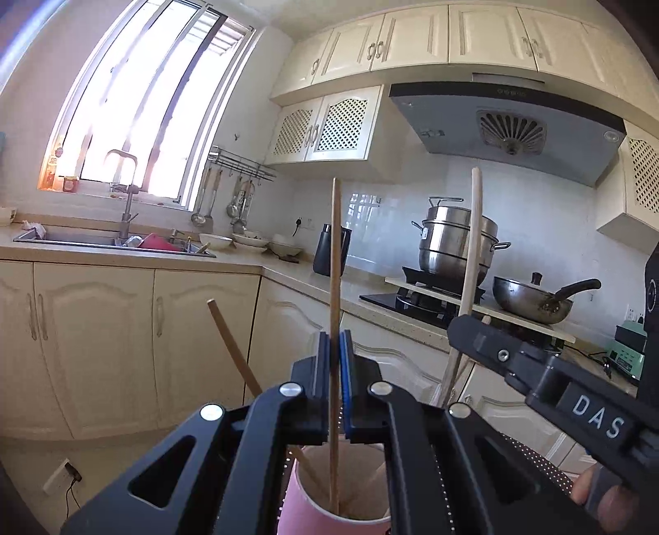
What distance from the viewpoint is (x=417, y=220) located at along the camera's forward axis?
1199 mm

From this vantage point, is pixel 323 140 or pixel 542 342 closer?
pixel 542 342

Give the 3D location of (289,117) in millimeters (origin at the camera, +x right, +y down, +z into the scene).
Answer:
(-259, -982, 1337)

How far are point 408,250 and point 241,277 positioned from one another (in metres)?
0.80

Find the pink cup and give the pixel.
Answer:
[330, 521]

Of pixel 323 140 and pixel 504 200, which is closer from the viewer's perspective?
pixel 504 200

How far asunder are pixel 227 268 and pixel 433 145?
107.0 cm

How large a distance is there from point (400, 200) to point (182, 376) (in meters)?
1.28

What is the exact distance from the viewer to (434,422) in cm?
6.8

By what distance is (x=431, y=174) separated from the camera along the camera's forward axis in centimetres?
114.7

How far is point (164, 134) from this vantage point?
0.98 m

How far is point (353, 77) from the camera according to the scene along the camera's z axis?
94.9cm

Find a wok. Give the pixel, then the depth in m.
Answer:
(531, 298), 0.550 m

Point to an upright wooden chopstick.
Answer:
(335, 264)

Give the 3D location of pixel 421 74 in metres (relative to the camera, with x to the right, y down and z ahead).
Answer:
(0.386, -0.861, 0.781)

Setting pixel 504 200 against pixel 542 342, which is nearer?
pixel 542 342

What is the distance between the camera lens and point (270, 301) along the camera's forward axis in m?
0.94

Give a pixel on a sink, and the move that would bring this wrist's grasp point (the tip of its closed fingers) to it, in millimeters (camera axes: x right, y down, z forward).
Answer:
(115, 241), offset (-889, -178, 632)

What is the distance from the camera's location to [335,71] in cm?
98.6

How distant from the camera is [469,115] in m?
0.69

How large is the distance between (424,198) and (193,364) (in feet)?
4.16
